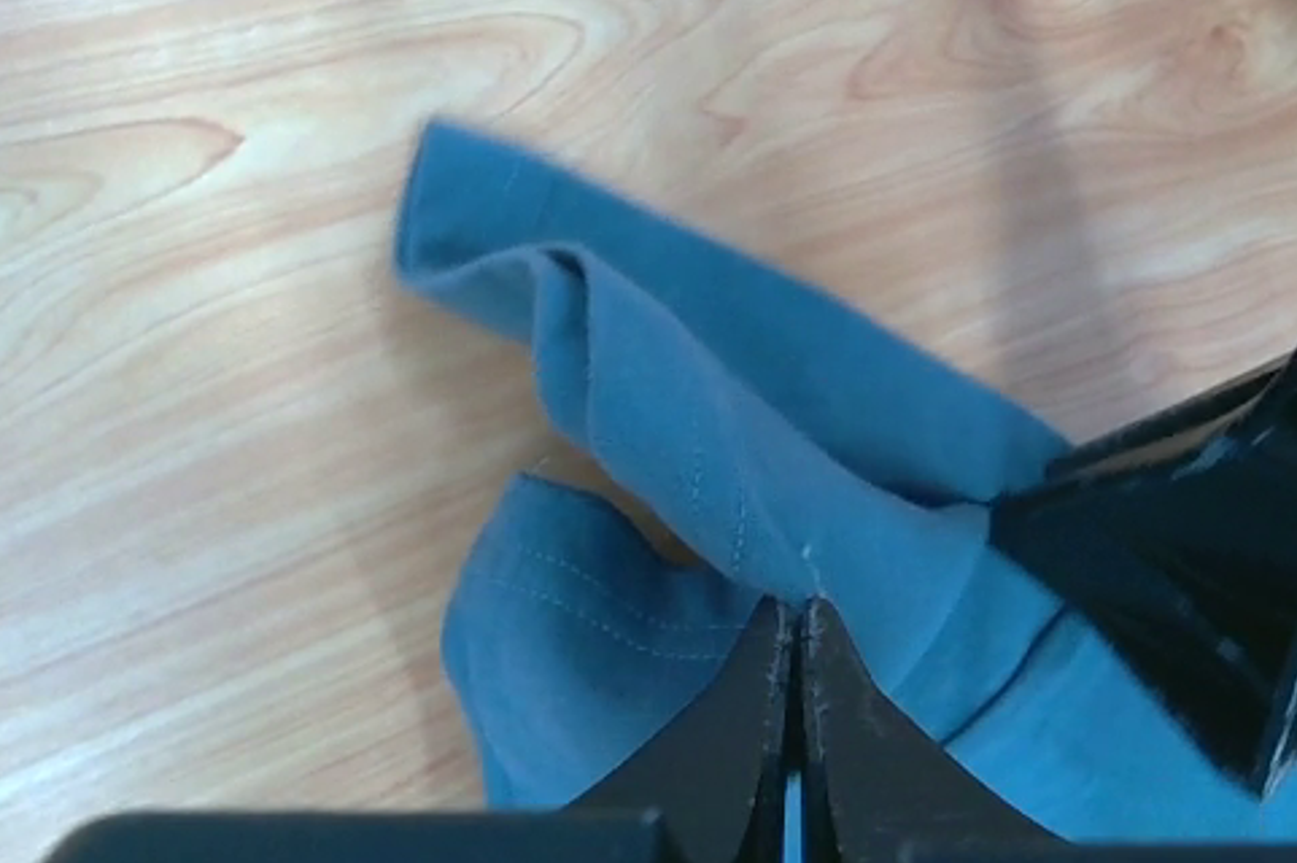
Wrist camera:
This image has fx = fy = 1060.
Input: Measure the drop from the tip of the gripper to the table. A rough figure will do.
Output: 7 centimetres.
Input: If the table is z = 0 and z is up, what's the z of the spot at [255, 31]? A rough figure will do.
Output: 0 centimetres.
